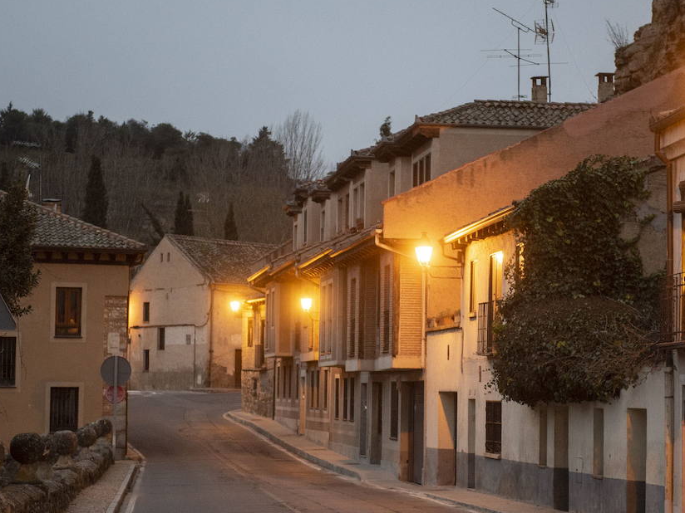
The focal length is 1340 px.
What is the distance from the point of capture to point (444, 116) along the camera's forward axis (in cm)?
4244

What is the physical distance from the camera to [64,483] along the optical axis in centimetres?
2305

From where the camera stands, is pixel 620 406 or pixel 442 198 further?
pixel 442 198

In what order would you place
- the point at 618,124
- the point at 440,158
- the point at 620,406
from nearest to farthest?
the point at 620,406
the point at 618,124
the point at 440,158

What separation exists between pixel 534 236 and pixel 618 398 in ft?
14.3

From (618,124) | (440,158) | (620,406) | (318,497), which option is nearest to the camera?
(620,406)

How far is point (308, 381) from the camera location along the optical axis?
58195 mm

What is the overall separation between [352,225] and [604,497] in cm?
2682

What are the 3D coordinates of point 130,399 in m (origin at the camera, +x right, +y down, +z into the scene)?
(-11.62, 7.88, 73.93)

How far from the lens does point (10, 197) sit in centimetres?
2492

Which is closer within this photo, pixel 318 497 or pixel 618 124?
pixel 318 497

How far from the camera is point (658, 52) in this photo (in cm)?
4188

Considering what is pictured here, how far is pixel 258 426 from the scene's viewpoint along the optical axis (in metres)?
60.8

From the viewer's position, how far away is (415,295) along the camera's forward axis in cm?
3960

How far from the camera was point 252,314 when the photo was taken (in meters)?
76.2

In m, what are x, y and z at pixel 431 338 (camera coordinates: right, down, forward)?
(2.56, 2.36, 38.67)

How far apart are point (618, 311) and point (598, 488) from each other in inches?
136

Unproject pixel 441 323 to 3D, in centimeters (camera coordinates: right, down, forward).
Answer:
(280, 189, 3773)

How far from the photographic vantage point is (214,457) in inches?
1831

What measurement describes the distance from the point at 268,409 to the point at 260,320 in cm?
640

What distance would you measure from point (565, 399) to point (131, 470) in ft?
52.7

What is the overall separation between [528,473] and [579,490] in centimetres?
302

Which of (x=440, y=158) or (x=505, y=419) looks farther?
(x=440, y=158)
